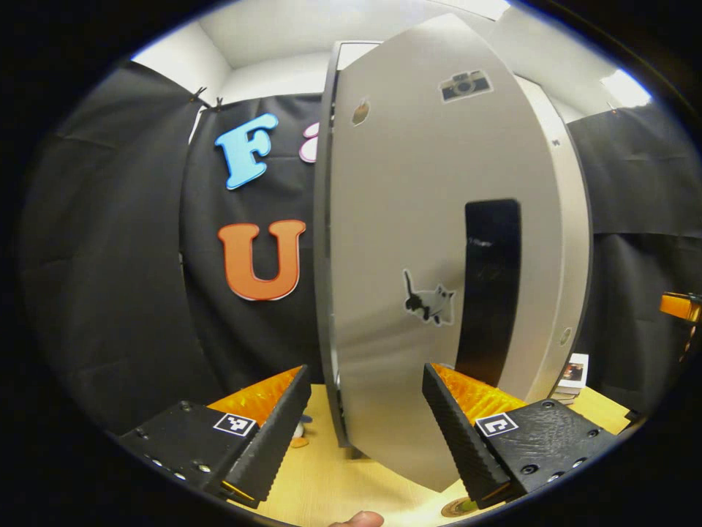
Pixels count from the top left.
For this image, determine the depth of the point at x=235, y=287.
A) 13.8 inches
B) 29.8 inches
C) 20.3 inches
B
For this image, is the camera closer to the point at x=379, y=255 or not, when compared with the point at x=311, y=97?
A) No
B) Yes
B
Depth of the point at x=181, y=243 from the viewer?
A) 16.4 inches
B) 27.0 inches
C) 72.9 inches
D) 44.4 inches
B
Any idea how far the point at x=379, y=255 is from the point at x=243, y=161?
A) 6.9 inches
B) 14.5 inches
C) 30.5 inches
C
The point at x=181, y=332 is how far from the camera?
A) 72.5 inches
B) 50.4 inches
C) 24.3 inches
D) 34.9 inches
C
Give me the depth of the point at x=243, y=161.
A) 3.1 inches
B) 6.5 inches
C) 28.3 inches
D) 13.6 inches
C
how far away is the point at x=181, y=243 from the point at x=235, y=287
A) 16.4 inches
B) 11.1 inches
B
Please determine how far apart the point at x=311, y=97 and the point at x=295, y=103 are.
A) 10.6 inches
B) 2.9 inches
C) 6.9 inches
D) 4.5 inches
B
